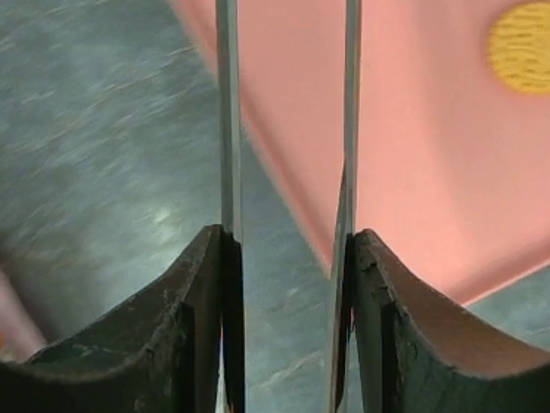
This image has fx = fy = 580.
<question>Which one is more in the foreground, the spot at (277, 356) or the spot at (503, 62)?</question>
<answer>The spot at (503, 62)</answer>
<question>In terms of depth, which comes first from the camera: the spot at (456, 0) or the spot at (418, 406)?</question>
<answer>The spot at (418, 406)</answer>
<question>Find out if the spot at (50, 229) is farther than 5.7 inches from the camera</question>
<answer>Yes</answer>
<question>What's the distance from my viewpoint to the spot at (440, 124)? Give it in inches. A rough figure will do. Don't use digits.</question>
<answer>Twelve inches</answer>
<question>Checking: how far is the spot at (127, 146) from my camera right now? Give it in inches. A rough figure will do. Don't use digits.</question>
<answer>Thirteen inches</answer>
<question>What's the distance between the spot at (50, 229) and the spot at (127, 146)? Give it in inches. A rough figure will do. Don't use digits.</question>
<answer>Three inches</answer>
